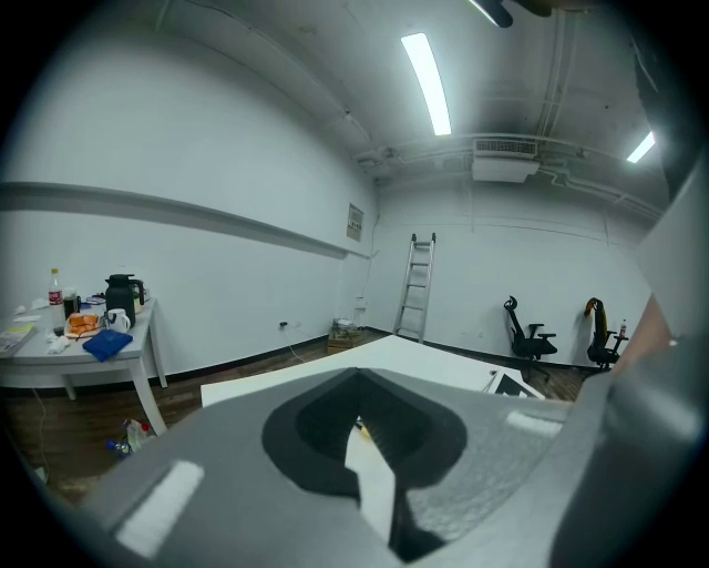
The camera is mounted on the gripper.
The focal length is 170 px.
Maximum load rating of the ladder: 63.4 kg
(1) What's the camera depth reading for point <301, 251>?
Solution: 1.96 m
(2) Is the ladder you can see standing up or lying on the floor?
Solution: The ladder is standing up, leaning against the wall.
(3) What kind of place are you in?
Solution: You are in an indoor room with plain white walls, a dark wood-look floor and exposed pipes along the ceiling.
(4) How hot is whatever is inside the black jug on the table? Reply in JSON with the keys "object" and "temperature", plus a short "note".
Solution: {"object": "black jug", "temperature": null, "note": "The temperature of the contents can't be told from the photo."}
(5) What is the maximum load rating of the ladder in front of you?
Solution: The ladder's maximum load rating is 63.4 kg.
